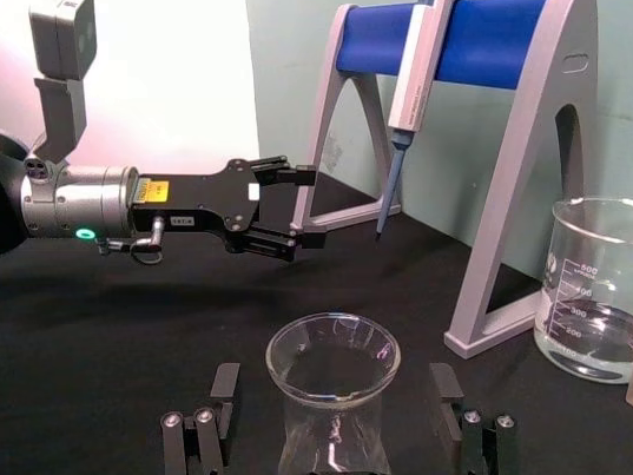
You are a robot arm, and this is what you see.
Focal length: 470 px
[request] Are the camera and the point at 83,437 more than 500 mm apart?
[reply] Nope.
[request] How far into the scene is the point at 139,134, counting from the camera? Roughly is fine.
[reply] 998 mm.
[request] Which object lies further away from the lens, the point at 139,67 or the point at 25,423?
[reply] The point at 139,67.
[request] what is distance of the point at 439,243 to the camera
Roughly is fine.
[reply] 572 mm.
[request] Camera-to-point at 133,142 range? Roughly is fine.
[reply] 999 mm.
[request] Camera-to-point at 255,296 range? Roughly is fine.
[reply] 465 mm.
